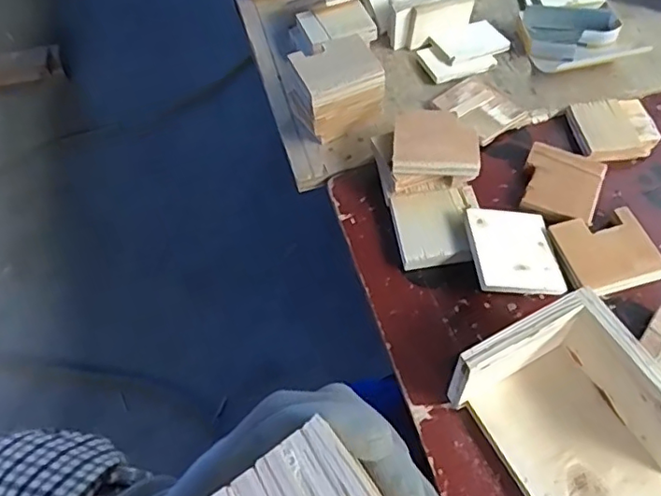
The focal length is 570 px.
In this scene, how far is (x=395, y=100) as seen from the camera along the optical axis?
0.709 meters

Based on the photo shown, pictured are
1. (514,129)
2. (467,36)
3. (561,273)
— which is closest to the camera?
(561,273)

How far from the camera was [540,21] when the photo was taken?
0.731 meters

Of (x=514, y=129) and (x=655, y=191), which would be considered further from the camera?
(x=514, y=129)

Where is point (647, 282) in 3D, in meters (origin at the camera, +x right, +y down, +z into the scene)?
(0.316, 0.034, 0.552)

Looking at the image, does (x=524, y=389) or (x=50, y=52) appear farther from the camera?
(x=50, y=52)

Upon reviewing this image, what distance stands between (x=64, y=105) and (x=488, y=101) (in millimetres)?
1227

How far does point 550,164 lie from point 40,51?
4.412 feet

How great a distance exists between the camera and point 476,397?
49.2 cm

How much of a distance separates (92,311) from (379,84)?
1.035 meters

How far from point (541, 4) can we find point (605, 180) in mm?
299

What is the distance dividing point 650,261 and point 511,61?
335 mm

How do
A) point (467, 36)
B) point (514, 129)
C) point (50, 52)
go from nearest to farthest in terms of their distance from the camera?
point (514, 129)
point (467, 36)
point (50, 52)

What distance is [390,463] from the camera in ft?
0.761

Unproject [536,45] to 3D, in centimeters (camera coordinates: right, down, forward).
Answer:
(27.2, -26.8, 72.7)

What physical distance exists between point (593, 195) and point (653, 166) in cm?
9.6

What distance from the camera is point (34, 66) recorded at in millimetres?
1467

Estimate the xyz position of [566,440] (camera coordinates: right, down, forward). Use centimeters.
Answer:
(19.7, 15.9, 47.3)

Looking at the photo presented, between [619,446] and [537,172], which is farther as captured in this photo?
[537,172]

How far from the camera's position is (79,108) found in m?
1.532

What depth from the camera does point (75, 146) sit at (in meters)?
1.519

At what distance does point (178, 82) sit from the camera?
1.843 metres

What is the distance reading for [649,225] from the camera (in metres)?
0.587
